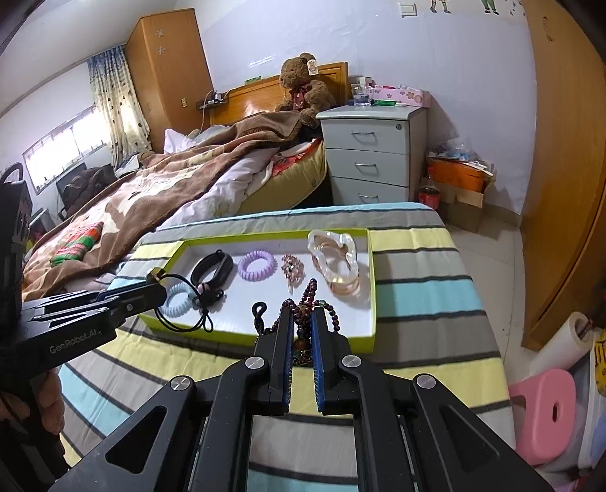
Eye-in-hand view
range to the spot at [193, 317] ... 264 mm.
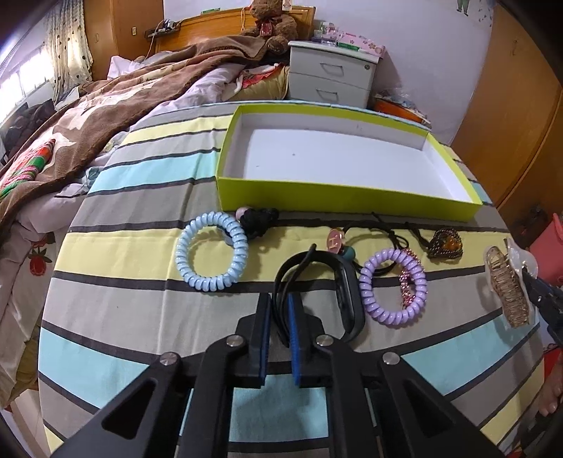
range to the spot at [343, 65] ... 666 mm.
